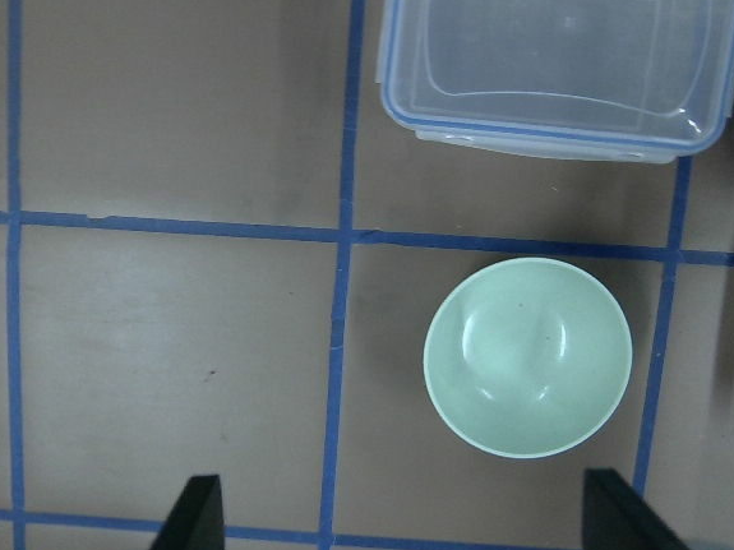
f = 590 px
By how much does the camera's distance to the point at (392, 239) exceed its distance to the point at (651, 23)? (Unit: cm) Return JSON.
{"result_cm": 8.3}
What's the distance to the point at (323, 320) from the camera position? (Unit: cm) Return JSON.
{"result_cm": 43.9}
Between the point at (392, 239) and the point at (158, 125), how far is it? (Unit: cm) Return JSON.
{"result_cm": 18.5}
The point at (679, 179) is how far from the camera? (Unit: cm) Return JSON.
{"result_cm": 42.4}
